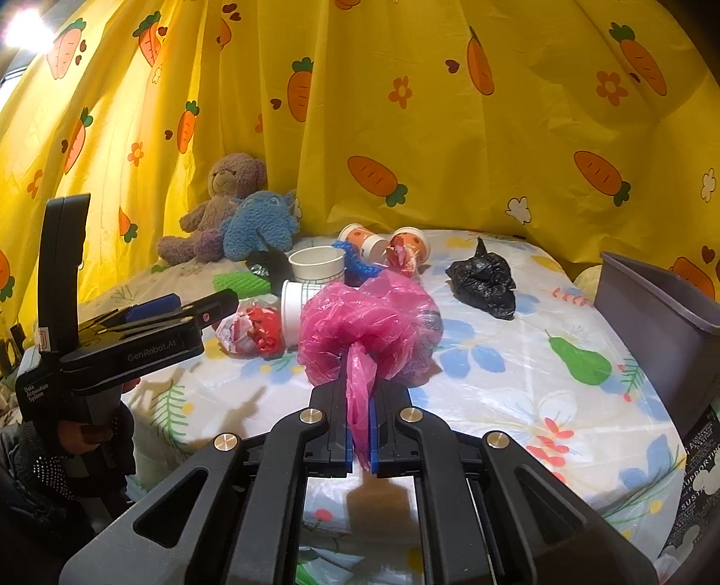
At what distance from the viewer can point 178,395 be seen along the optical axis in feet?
0.697

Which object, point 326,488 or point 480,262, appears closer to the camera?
point 326,488

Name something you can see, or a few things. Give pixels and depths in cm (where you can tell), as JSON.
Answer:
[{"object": "floral tablecloth", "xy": [518, 387], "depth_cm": 19.9}, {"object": "grey bin", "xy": [662, 324]}, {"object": "pink plastic bag", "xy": [367, 326], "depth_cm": 11.7}]

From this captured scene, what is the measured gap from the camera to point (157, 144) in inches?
22.52

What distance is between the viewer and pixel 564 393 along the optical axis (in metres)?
0.178

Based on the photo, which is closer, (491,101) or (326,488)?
(326,488)

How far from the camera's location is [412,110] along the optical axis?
1.664 ft

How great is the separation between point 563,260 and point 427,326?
20.70 inches

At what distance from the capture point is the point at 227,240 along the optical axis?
59.5 centimetres

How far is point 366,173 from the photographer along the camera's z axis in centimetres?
64.1

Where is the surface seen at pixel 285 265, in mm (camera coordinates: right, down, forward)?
(-86, -34, 321)

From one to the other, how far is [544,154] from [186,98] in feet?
3.208

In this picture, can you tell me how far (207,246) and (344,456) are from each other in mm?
650

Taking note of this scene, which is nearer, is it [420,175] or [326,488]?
[326,488]

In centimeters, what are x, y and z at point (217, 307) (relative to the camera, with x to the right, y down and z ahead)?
(-9.1, 0.8, 16.4)

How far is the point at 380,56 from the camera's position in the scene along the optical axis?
0.485m

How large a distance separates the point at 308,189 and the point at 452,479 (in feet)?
2.105

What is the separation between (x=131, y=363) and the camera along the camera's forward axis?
0.102m
